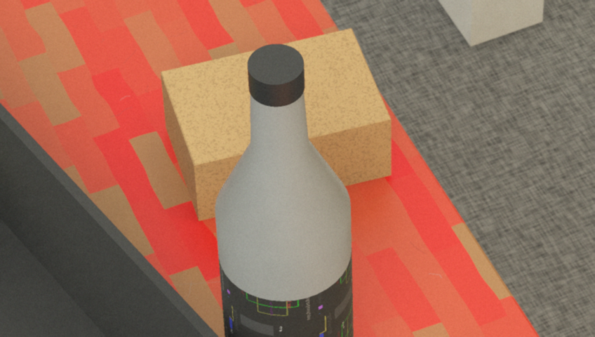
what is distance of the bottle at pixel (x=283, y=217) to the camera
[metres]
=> About 1.4 m.
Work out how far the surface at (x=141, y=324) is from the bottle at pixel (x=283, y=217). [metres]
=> About 0.2 m.
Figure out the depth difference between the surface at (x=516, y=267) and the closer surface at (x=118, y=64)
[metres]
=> About 1.0 m.
